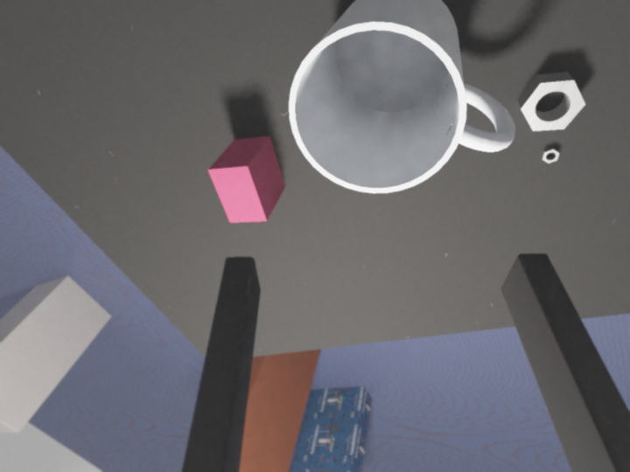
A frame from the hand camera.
depth of the mug at (388, 97)
(Unit: mm)
~296 mm
How far are the mug at (388, 97) and the nut at (558, 113) from each other? (Unit: mm)
~114 mm
I'd like the distance from the camera to the block at (248, 179). (Unit: mm)
~312 mm
What's the distance to the nut at (558, 113) from the camera position? (Unit: mm)
~270 mm
What is the direct line distance between the block at (248, 179) and the spot at (147, 197)? (Unit: mm)
~168 mm
The spot at (341, 287) to the spot at (292, 460), how far? (Unit: mm)
~1829 mm
What's the distance from my viewpoint to the spot at (457, 350)? (Unit: mm)
~1740 mm
